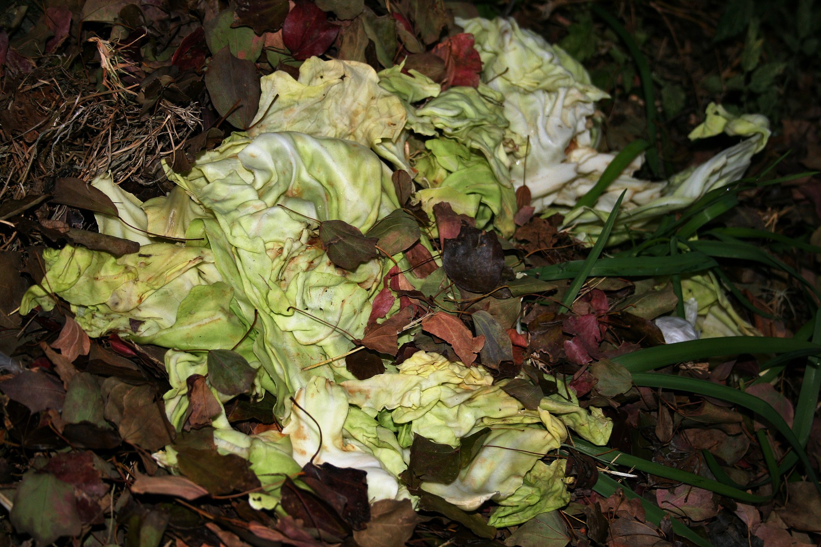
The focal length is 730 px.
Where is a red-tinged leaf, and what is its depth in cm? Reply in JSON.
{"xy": [233, 88], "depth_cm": 64.9}
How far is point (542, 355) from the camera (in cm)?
67.3
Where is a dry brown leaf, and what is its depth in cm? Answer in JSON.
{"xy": [168, 486], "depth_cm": 52.9}
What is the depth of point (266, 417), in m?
0.594
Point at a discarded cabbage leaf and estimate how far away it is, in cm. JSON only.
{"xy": [330, 102], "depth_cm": 67.4}
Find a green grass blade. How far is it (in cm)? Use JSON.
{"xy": [663, 472], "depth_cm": 65.2}
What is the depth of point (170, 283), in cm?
60.0
